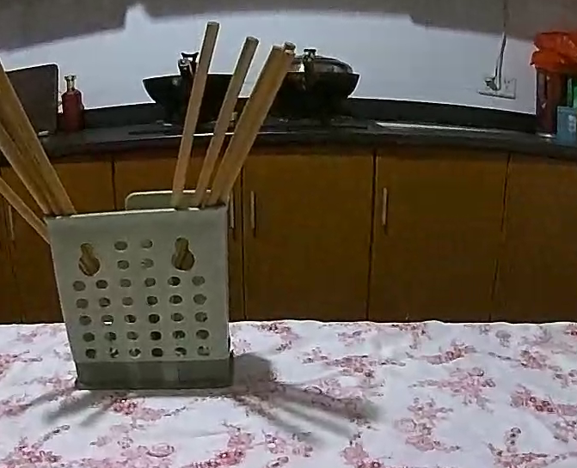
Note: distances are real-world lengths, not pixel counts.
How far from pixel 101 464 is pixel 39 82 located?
1975mm

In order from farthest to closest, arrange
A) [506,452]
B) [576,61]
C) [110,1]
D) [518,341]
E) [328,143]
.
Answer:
[110,1] > [576,61] > [328,143] > [518,341] > [506,452]

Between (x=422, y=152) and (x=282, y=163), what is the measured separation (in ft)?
1.316

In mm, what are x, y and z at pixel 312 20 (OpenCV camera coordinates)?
(91, -831, 1919)

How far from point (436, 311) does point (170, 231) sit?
1378mm

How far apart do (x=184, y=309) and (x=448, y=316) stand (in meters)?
1.372

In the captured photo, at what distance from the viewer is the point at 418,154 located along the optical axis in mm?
1485

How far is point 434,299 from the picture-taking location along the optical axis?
5.211ft

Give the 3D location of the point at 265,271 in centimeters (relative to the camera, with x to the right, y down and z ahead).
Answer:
(-6.8, 11.1, 155.7)

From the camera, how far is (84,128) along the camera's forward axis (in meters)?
1.955

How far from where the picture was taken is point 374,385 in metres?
0.398

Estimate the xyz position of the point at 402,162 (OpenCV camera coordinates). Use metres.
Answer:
(0.325, -0.211, 1.491)

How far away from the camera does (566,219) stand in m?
1.531

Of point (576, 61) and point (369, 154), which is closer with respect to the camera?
point (369, 154)

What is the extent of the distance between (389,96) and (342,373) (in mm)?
1736

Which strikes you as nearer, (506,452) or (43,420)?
(506,452)

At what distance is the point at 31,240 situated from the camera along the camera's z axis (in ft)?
4.944

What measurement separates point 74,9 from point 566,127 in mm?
1923

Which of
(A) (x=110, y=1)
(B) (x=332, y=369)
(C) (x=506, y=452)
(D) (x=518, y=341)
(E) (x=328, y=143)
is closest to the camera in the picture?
(C) (x=506, y=452)

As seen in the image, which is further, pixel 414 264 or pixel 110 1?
pixel 110 1

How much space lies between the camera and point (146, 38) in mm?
1912

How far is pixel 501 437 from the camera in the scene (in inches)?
12.92

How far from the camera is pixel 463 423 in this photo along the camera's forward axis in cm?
34.7
